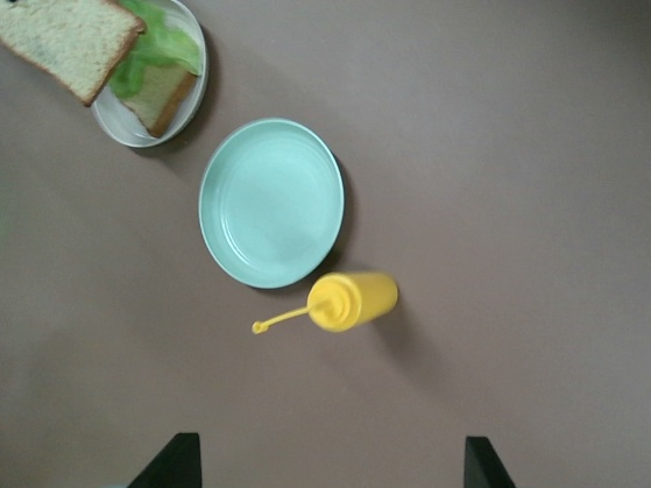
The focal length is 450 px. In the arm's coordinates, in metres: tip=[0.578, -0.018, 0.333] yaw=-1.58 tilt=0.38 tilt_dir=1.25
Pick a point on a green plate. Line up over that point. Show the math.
Green plate: pixel (271, 189)
Spot straight below the gripper: (464, 336)
Offset right in the picture ≈ -0.231 m
Offset up in the picture ≈ 0.174 m
Picture right, in the arm's axes = (cos(yaw), sin(yaw)) = (cos(-1.58), sin(-1.58)) = (-0.009, -1.000)
Picture up, in the arm's axes = (-sin(yaw), cos(yaw)) = (1.000, -0.009)
Move = offset right × picture right + offset up × picture up = -0.231 × (-0.009, -1.000) + 0.174 × (1.000, -0.009) = (0.176, 0.229) m
Target = tip + move = (0.578, -0.018) + (0.176, 0.229) = (0.754, 0.211) m
Distance to move = √(0.176² + 0.229²) = 0.289 m
Lined up to begin with (within 0.02 m)? 0.289 ≥ 0.02, so no
